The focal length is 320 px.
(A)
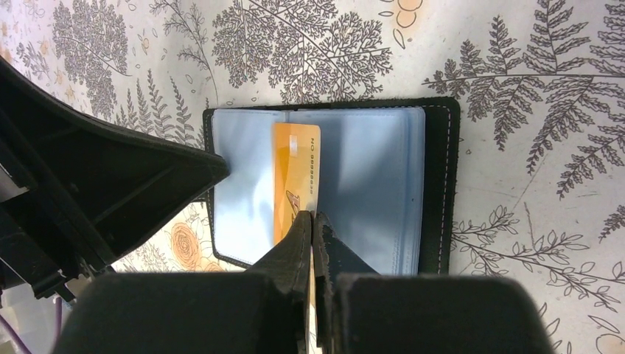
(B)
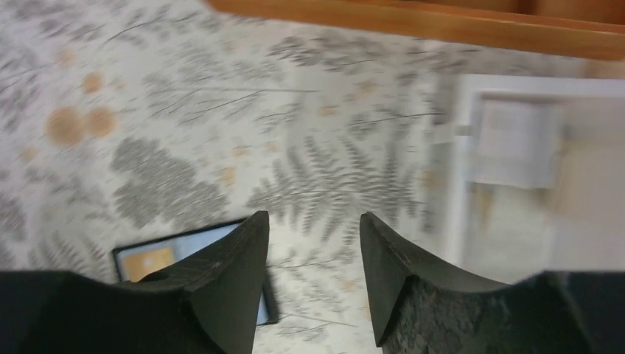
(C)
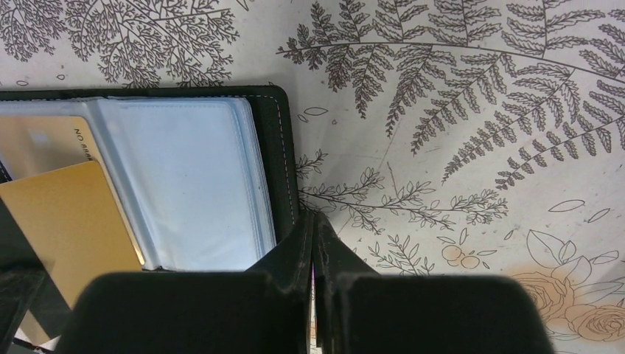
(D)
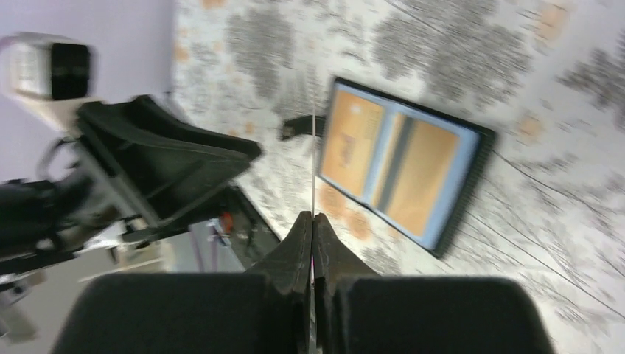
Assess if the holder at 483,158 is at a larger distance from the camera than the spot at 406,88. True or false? false
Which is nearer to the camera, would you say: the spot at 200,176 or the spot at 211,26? the spot at 200,176
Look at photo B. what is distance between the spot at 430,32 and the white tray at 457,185 ~13.6 cm
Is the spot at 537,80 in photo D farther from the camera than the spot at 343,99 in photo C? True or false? true
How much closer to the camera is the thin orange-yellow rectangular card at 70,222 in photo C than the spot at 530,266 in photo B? 13.1 cm
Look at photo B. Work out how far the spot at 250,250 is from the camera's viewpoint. ~11.0 cm
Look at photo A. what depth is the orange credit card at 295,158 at ~14.9 cm
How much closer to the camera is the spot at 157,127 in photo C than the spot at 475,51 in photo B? 13.3 cm
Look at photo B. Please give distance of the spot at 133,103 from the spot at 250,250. ~27.0 cm
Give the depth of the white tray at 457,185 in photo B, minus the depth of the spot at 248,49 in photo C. 8.2 cm
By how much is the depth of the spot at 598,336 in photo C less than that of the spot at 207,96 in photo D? 36.1 cm
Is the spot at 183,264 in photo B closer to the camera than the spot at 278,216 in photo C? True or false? true
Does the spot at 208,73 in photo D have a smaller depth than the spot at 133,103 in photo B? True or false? false
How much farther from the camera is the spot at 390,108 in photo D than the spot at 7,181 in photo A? 14.4 cm
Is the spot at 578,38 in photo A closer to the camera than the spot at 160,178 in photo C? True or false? true
